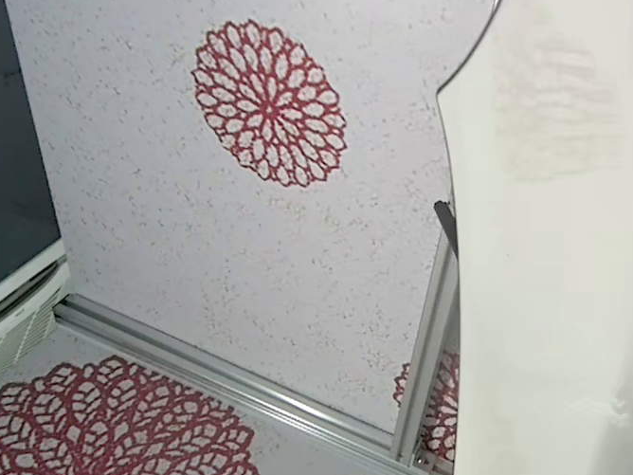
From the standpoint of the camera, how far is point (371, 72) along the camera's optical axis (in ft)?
1.979

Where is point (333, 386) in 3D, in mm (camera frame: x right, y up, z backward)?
(33, -187, -902)

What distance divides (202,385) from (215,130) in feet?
1.265

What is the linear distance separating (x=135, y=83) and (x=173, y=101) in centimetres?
4.4

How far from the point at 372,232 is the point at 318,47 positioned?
0.195 meters

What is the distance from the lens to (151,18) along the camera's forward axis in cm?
70.1

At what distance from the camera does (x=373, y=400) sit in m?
0.874

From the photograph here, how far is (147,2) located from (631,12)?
67.8 centimetres

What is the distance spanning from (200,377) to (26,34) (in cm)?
44.8

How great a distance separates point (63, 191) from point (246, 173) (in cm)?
28.4

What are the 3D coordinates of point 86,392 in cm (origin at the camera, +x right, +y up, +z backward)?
(-27.4, -18.7, -98.4)

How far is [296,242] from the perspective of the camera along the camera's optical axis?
0.781 metres

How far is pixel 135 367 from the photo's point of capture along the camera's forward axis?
1.012 metres

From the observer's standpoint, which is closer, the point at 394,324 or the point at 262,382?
the point at 394,324

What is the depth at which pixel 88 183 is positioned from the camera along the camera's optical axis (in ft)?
2.950

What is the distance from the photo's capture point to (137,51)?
73.6cm

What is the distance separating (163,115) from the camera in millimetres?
770

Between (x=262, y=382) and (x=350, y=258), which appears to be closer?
(x=350, y=258)

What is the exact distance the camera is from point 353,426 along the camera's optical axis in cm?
90.8

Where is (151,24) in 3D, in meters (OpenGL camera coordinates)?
(-0.148, 0.198, -0.705)
